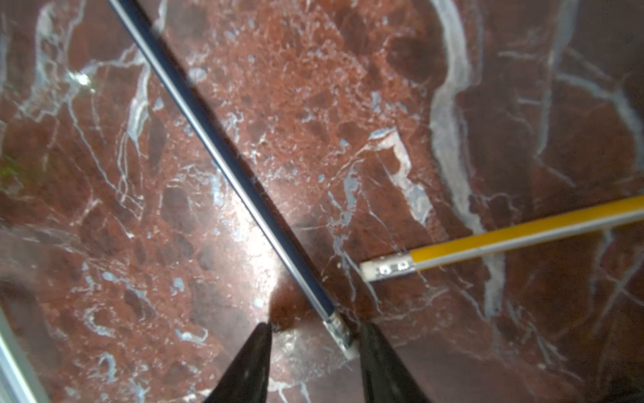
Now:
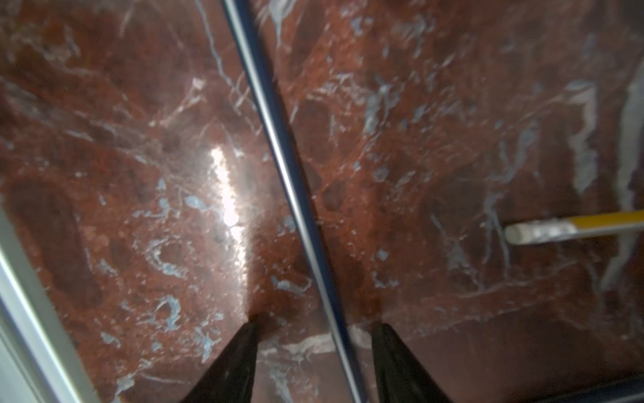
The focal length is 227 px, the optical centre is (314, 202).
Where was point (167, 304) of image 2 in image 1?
[105, 360]
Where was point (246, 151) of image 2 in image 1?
[135, 233]
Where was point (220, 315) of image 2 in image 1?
[145, 367]
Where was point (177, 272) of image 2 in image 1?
[107, 332]
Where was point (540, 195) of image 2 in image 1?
[384, 231]
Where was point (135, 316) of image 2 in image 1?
[85, 371]
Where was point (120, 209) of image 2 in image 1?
[62, 288]
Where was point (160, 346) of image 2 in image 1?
[107, 396]
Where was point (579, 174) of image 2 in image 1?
[414, 207]
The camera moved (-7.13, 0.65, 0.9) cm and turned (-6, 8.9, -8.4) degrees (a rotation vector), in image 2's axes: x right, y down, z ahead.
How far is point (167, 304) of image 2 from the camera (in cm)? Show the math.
Same point in image 1: (105, 360)
Lens distortion: small, but non-square pixels can throw off triangulation
Depth by eye: about 9.4 cm
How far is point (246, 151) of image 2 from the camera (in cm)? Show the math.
Same point in image 1: (135, 233)
Lens distortion: small
With the camera's turn undone = (135, 233) rotated by (6, -8.9, 8.4) degrees = (69, 179)
Parallax in x = 69 - 246 = -177 px
Pixels from centre = 69 - 314 = -245 px
Depth = (focal length * move right - pixels from centre * move ahead) / parallax = (227 * (-7.13) - (-245) * 0.9) / (-177) = (-1618.51 - (-220.5)) / (-177) = -1398.01 / (-177) = 7.9 cm
